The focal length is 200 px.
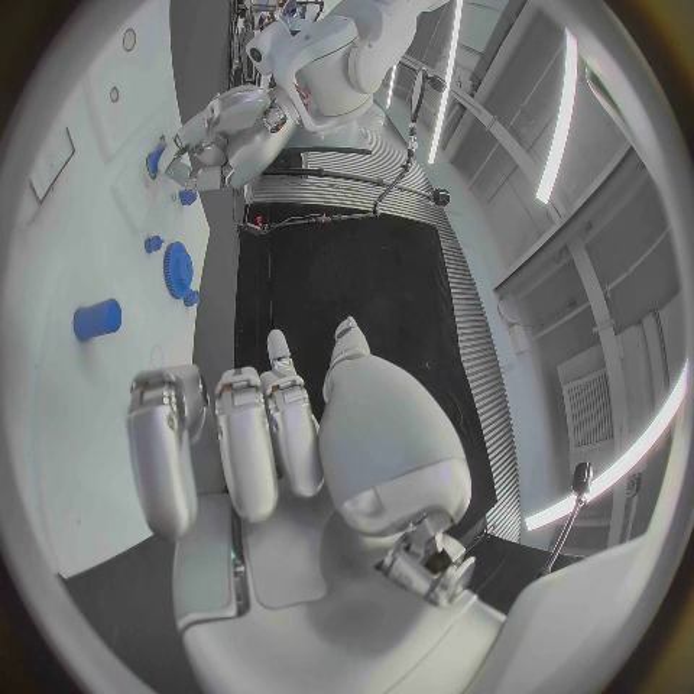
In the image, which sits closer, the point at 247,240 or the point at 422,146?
the point at 247,240

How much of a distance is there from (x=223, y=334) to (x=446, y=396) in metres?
1.159

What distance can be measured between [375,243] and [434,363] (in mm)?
684

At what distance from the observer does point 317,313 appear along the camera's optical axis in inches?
35.80

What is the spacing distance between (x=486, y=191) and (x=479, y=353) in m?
2.265

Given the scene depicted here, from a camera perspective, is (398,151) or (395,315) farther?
(398,151)

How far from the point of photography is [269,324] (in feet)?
2.704

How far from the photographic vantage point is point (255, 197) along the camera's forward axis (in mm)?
946

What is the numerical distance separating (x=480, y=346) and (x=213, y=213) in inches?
67.48

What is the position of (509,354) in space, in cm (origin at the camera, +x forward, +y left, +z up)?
(142.4, -158.0, -6.0)

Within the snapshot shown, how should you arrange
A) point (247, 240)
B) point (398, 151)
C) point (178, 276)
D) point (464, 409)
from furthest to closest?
point (398, 151)
point (464, 409)
point (247, 240)
point (178, 276)

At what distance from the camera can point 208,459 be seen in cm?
27.3

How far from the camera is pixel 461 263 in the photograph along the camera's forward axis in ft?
4.887

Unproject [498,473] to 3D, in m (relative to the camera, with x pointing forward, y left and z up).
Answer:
(1.076, -1.193, -0.771)

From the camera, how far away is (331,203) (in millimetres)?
1069

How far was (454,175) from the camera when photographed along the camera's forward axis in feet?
6.964

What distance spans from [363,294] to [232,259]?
0.674 metres

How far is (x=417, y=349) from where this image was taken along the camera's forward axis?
3.505 ft

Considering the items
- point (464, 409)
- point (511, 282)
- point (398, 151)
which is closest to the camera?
point (464, 409)

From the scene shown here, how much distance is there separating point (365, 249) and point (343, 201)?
0.302 meters

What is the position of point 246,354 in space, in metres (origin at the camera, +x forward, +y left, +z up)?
(0.767, 0.399, -0.027)

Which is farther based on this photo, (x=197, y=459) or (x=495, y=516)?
(x=495, y=516)

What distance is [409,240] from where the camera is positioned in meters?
1.231
